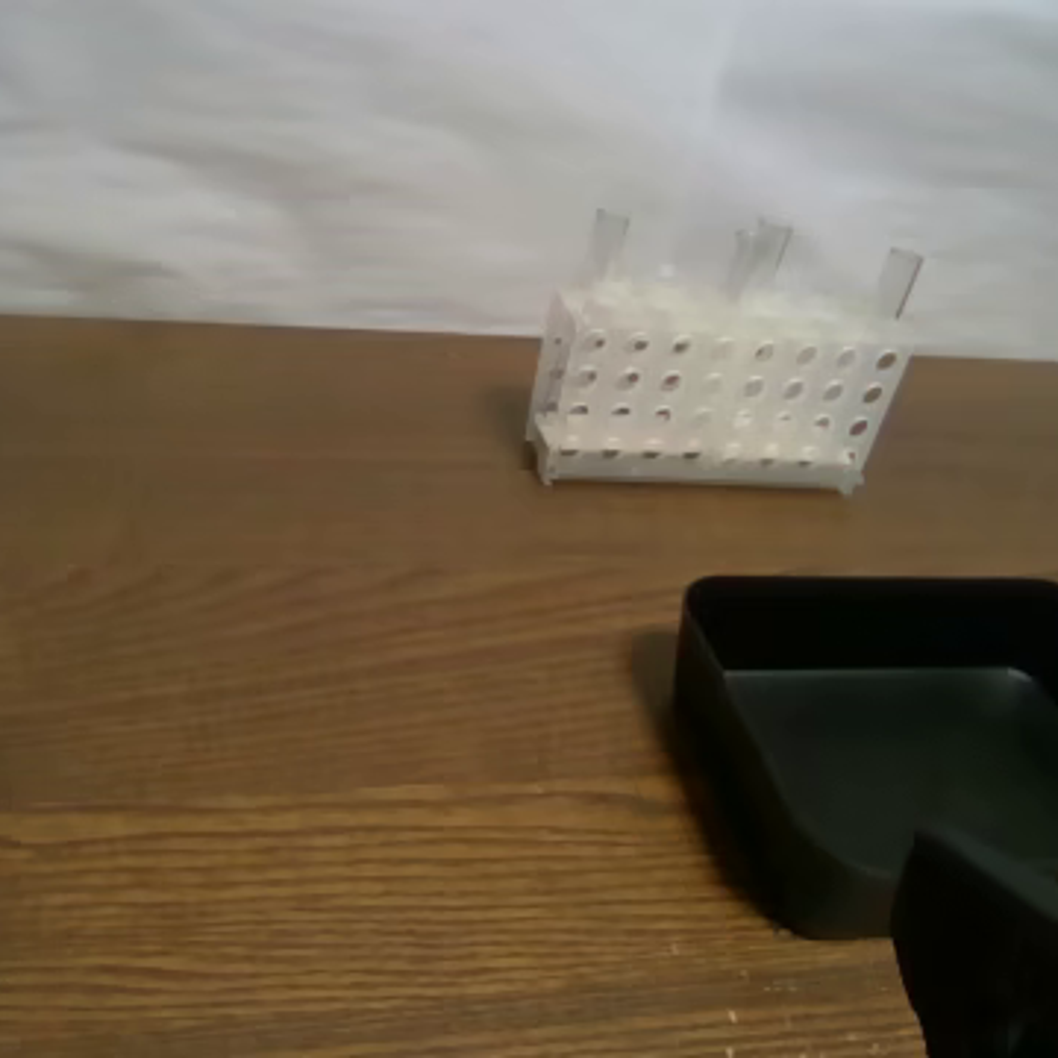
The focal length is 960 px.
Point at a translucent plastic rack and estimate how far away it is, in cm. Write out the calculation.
Location: (721, 386)
Endpoints: (542, 344), (902, 369)
Span in pixels = √((902 − 542)² + (369 − 344)²) = 361 px
Actual span ≈ 18.2 cm
Distance = focal length × actual span / span in pixels = 960 × 18.2 / 361 = 48.4 cm
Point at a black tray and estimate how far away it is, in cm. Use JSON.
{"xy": [897, 706], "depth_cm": 37.3}
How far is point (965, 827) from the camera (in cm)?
32.9
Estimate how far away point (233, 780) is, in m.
0.31
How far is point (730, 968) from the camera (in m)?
0.28
